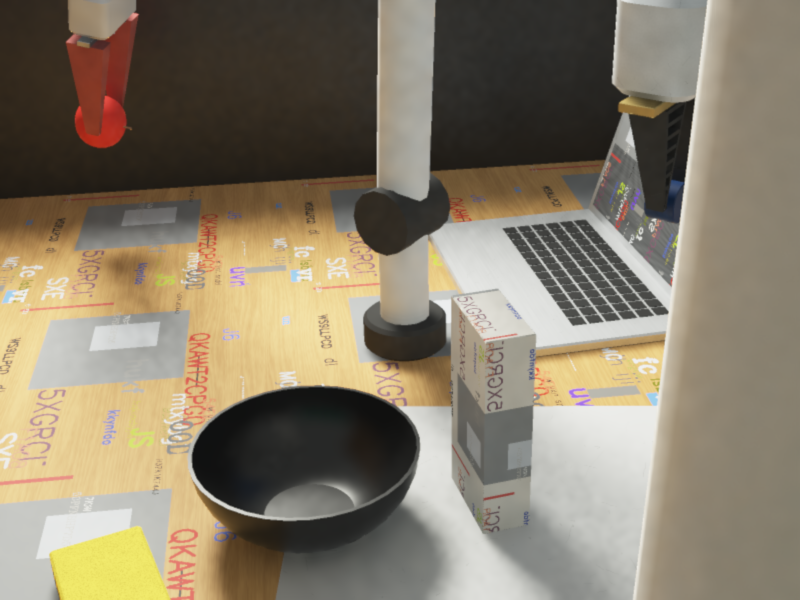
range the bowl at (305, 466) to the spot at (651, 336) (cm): 41.0
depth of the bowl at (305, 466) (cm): 96.5
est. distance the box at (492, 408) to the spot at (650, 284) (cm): 47.9
